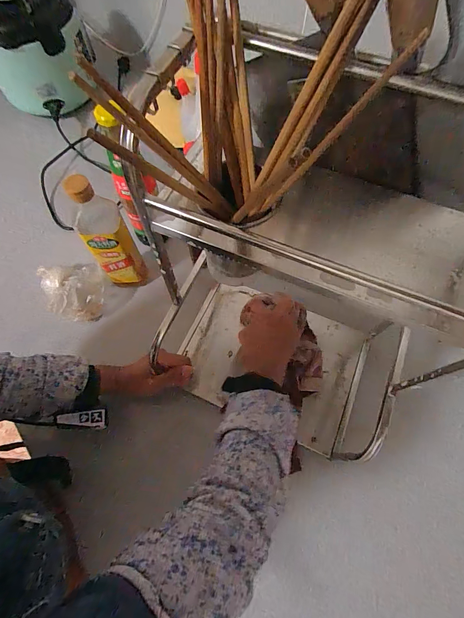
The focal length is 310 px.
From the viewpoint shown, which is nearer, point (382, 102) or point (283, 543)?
point (382, 102)

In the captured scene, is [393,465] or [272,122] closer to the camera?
[272,122]

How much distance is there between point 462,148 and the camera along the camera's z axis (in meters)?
0.236

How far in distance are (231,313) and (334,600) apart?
1.398ft

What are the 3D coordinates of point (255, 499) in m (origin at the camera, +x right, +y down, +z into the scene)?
(0.021, 0.176, 0.287)

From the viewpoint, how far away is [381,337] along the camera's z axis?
0.512m

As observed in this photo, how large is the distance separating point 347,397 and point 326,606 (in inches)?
10.72

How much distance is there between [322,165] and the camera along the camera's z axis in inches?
10.61

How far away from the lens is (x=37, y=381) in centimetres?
40.2

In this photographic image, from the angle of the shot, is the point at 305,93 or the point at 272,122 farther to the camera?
the point at 272,122

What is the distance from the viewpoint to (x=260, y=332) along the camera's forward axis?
52.5cm

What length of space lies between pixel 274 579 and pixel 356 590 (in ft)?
0.360

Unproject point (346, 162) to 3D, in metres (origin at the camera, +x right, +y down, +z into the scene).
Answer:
(0.097, -0.124, 0.263)

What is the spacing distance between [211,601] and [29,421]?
1.139 ft

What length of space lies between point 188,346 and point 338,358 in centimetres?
25.6

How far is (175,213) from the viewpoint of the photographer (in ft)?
0.774

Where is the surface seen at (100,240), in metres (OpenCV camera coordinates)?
(-0.196, -0.102, 0.465)

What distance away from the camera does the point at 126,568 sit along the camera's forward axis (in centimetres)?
21.4

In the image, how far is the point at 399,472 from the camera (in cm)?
49.0

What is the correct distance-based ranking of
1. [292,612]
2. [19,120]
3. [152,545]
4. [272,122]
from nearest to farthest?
[152,545] < [272,122] < [292,612] < [19,120]

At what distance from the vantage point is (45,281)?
549mm

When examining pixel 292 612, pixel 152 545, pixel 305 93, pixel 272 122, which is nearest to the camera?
pixel 305 93

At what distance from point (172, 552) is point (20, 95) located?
93.6cm
